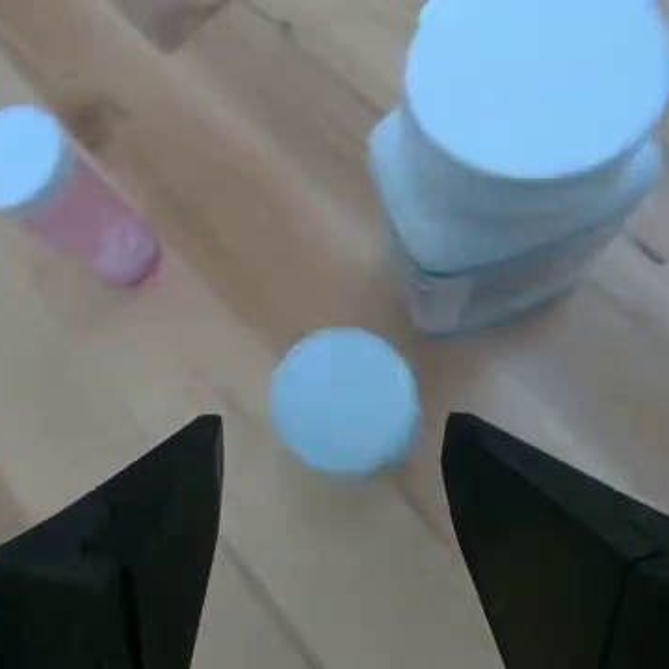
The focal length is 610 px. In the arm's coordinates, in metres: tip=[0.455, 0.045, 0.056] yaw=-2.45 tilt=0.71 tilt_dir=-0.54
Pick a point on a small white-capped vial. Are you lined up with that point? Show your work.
Small white-capped vial: pixel (342, 402)
Where the gripper would land, going straight down: (337, 442)
Error right in the image ≈ 0.002 m
Error up in the image ≈ 0.007 m
Image right, in the arm's axes = (cos(yaw), sin(yaw)) = (cos(-2.45), sin(-2.45)) = (-0.770, -0.638)
Image up, in the arm's axes = (-sin(yaw), cos(yaw)) = (0.638, -0.770)
Move = error right * image right + error up * image up = 0.002 * (-0.770, -0.638) + 0.007 * (0.638, -0.770) = (0.003, -0.007) m
New position = tip + move = (0.455, 0.045) + (0.003, -0.007) = (0.458, 0.038) m
Length of the move = sqrt(0.003^2 + (-0.007)^2) = 0.008 m
Lined up (within 0.02 m)? 0.008 < 0.02, so yes
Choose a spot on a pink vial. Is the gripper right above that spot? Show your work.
Pink vial: pixel (58, 196)
Where the gripper would land, going straight down: (337, 442)
Error right in the image ≈ -0.062 m
Error up in the image ≈ 0.058 m
Image right, in the arm's axes = (cos(yaw), sin(yaw)) = (cos(-2.45), sin(-2.45)) = (-0.770, -0.638)
Image up, in the arm's axes = (-sin(yaw), cos(yaw)) = (0.638, -0.770)
Move = error right * image right + error up * image up = -0.062 * (-0.770, -0.638) + 0.058 * (0.638, -0.770) = (0.085, -0.005) m
New position = tip + move = (0.455, 0.045) + (0.085, -0.005) = (0.540, 0.040) m
Length of the move = sqrt(0.085^2 + (-0.005)^2) = 0.085 m
Lined up (within 0.02 m)? 0.085 >= 0.02, so no
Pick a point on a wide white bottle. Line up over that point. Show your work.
Wide white bottle: pixel (523, 158)
Where the gripper would land, going straight down: (337, 442)
Error right in the image ≈ 0.033 m
Error up in the image ≈ 0.037 m
Image right, in the arm's axes = (cos(yaw), sin(yaw)) = (cos(-2.45), sin(-2.45)) = (-0.770, -0.638)
Image up, in the arm's axes = (-sin(yaw), cos(yaw)) = (0.638, -0.770)
Move = error right * image right + error up * image up = 0.033 * (-0.770, -0.638) + 0.037 * (0.638, -0.770) = (-0.002, -0.050) m
New position = tip + move = (0.455, 0.045) + (-0.002, -0.050) = (0.453, -0.005) m
Length of the move = sqrt((-0.002)^2 + (-0.050)^2) = 0.050 m
Already lined up (within 0.02 m)? 0.050 >= 0.02, so no
